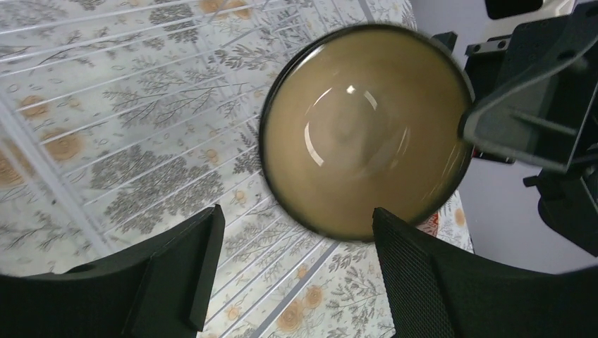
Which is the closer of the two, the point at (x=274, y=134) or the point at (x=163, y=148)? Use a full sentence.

When the point at (x=274, y=134) and the point at (x=163, y=148) are compared by distance to the camera, the closer is the point at (x=274, y=134).

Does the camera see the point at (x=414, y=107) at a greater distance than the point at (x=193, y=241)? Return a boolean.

True

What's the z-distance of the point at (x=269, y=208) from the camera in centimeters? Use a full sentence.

By my estimate, the point at (x=269, y=208) is 39.0 centimeters from the camera.

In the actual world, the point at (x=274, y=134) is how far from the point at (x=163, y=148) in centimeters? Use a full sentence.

The straight-line distance between the point at (x=274, y=134) and the point at (x=163, y=148) is 21.2 centimeters.

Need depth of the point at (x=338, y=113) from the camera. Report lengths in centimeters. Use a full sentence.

From where the picture was taken, the point at (x=338, y=113) is about 18.1 centimeters away.

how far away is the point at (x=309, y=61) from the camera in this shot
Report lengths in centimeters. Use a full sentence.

The point at (x=309, y=61) appears at a camera distance of 15.3 centimeters.

